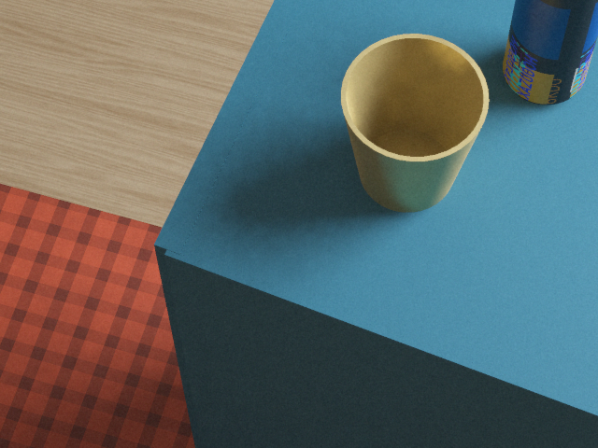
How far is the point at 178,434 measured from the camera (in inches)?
70.12

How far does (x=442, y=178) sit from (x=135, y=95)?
2.09m

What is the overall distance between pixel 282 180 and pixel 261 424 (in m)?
0.26

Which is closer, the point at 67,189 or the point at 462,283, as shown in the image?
the point at 462,283

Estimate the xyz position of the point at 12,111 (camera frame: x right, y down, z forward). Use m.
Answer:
(-0.520, -0.204, 3.003)

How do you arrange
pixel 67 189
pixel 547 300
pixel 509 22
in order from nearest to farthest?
pixel 547 300 < pixel 509 22 < pixel 67 189

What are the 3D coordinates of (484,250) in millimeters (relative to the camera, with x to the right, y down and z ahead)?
(112, 16, 1003)

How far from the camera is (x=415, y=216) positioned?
3.324 feet

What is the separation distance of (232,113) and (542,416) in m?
0.27

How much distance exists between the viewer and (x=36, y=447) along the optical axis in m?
1.78

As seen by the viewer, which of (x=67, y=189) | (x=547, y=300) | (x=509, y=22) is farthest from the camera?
(x=67, y=189)

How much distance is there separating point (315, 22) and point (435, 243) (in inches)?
6.87

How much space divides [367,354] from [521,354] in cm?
9.8

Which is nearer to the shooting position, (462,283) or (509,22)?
(462,283)

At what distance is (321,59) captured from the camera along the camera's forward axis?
1.06m

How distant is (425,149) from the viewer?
3.375 feet

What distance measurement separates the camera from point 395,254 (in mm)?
1002

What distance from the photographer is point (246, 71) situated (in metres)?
1.06

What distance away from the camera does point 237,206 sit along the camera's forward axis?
1.02m

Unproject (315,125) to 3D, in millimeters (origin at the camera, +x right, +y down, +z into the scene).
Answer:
(10, -62, 1041)

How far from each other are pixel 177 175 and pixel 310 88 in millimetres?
1903

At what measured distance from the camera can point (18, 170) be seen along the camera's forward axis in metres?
2.95
